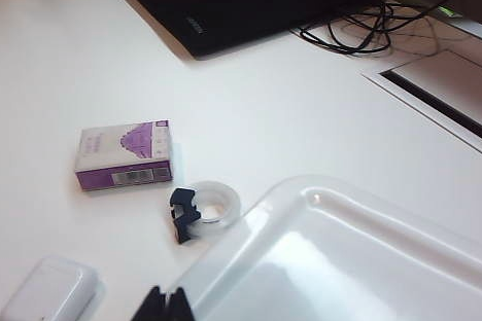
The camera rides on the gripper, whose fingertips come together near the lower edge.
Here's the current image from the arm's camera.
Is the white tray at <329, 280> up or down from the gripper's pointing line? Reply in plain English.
Go down.
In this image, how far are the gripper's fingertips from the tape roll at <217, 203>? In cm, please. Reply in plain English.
25.1 cm away.
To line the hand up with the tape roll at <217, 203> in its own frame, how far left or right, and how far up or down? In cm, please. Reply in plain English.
It's 0.8 cm right and 14.8 cm down in the gripper's frame.
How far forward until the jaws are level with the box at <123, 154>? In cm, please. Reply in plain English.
About 23.8 cm, forward only.
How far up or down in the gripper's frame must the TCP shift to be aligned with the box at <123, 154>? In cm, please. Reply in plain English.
The up/down offset of the box at <123, 154> from the tool axis, in gripper coordinates, is 13.0 cm down.
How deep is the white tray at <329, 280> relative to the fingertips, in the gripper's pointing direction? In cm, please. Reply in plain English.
Something like 14.0 cm.
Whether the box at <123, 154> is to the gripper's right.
nope
